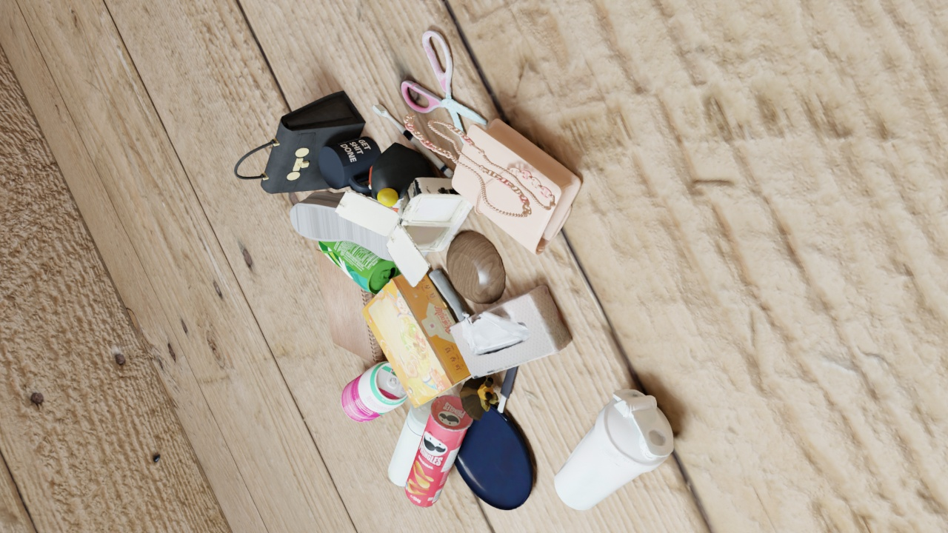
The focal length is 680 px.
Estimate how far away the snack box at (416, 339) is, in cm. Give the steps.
Opposite edges: (389, 282), (448, 389)
True size across the view ≈ 20.4 cm
Apparent size = √((448 − 389)² + (389 − 282)²) = 122 px
Distance = focal length × true size / apparent size = 680 × 20.4 / 122 = 113.7 cm
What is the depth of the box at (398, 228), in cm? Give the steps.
Opposite edges: (344, 192), (427, 272)
True size across the view ≈ 16.1 cm
Apparent size = √((427 − 344)² + (272 − 192)²) = 115 px
Distance = focal length × true size / apparent size = 680 × 16.1 / 115 = 95.2 cm
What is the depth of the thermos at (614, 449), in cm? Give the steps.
Opposite edges: (653, 396), (571, 508)
True size across the view ≈ 18.1 cm
Apparent size = √((653 − 571)² + (508 − 396)²) = 139 px
Distance = focal length × true size / apparent size = 680 × 18.1 / 139 = 88.5 cm
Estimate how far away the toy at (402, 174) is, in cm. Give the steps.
Opposite edges: (372, 195), (426, 158)
True size across the view ≈ 9.9 cm
Apparent size = √((426 − 372)² + (195 − 158)²) = 65 px
Distance = focal length × true size / apparent size = 680 × 9.9 / 65 = 103.6 cm
